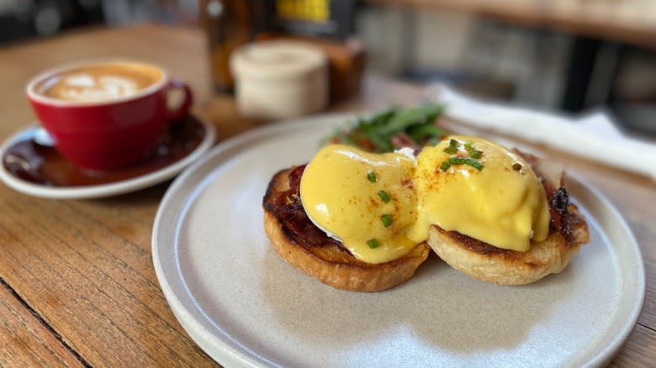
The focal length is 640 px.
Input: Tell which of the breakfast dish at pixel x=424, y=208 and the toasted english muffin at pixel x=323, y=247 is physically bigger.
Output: the breakfast dish
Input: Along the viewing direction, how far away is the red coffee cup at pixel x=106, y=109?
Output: about 16.7 inches
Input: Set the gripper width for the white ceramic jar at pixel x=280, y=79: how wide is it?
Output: about 3.2 inches
